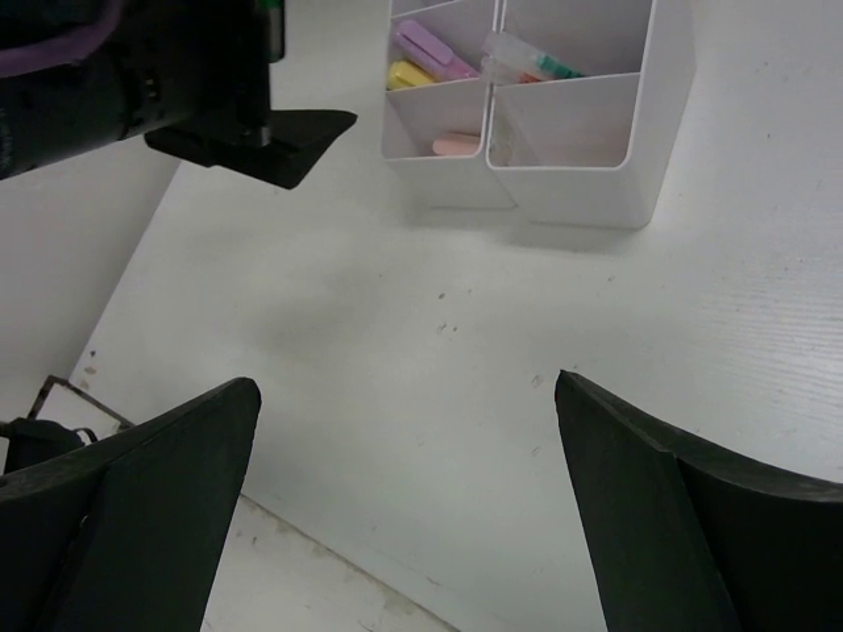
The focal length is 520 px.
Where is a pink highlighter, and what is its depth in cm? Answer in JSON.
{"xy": [423, 46], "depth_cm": 37.2}
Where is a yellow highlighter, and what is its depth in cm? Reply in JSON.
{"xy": [405, 75], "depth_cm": 38.5}
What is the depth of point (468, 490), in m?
0.34
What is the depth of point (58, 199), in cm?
67.2
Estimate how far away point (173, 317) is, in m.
0.60
